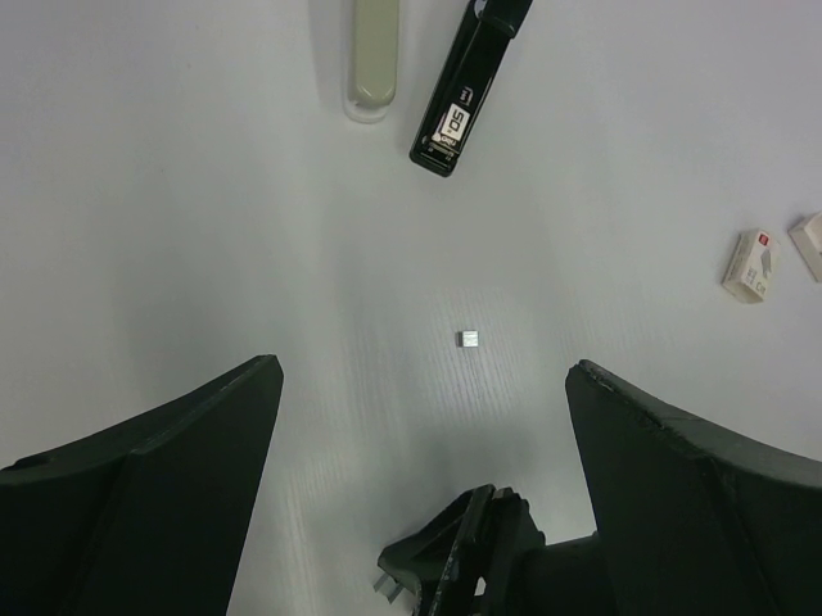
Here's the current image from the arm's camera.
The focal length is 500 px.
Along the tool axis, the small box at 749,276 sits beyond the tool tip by 19.5 cm.
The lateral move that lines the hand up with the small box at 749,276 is 26.1 cm to the right.
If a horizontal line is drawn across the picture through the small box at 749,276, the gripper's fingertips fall below it.
